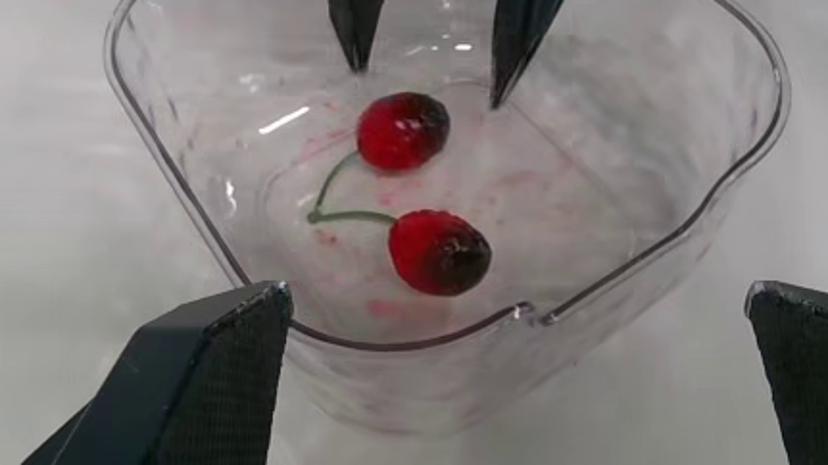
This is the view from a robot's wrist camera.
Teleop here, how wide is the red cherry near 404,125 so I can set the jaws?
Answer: Roughly 3.1 cm
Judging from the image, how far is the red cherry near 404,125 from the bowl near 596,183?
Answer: Roughly 6.9 cm
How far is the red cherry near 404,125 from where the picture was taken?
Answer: Roughly 25.9 cm
